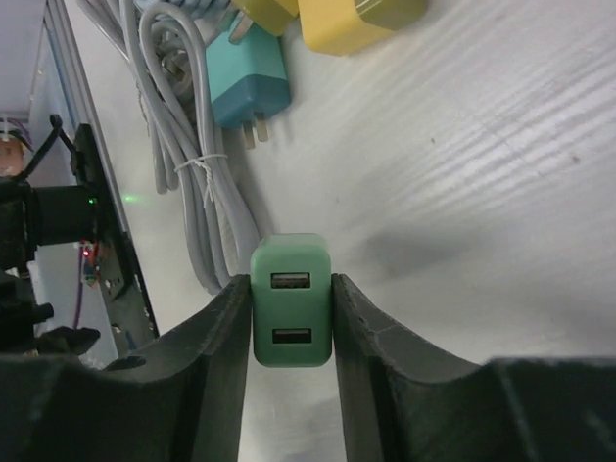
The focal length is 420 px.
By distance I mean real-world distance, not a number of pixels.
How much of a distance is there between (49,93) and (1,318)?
1.561 feet

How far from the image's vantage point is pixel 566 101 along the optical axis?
134 mm

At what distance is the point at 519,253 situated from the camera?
5.89 inches

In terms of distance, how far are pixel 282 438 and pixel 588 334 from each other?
0.196 metres

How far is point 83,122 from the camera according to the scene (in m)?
0.484

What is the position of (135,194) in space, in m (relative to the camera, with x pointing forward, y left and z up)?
(0.400, 0.166, 0.035)

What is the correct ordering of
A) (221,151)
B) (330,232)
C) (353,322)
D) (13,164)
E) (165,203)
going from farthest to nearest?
(13,164)
(165,203)
(221,151)
(330,232)
(353,322)

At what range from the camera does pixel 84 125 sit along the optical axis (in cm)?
47.3

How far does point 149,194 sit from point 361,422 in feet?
1.101

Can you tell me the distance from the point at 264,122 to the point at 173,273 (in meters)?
0.181

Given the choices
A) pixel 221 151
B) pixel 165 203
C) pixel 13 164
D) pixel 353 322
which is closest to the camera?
pixel 353 322

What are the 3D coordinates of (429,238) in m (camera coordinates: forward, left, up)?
(0.174, -0.049, -0.003)

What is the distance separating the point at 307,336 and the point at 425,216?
2.92 inches

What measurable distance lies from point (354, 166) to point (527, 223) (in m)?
0.080

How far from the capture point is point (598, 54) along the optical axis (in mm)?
127

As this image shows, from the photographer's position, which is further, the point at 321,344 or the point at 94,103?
the point at 94,103

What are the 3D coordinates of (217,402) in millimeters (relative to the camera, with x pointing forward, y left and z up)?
(85, 18, -35)

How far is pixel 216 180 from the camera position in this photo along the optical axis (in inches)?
9.63

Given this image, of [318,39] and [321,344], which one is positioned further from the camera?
[318,39]

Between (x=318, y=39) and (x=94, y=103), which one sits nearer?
(x=318, y=39)

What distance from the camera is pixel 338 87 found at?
7.88 inches

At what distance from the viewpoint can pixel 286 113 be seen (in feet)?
0.751

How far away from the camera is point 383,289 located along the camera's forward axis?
0.195 metres
